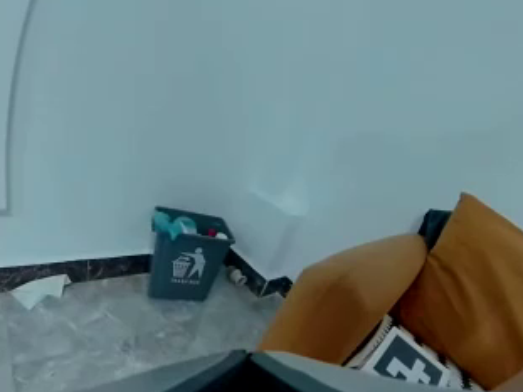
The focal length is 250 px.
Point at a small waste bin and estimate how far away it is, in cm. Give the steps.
Location: (187, 263)
Opposite edges: (155, 251), (222, 261)
Size in pixels = √((222 − 155)² + (261 − 251)²) = 68 px
Actual size ≈ 21.8 cm
Distance = focal length × actual size ÷ size in pixels = 250 × 21.8 ÷ 68 = 80.1 cm
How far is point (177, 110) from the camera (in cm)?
74.1
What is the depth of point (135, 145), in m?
0.715
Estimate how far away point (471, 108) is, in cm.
56.6
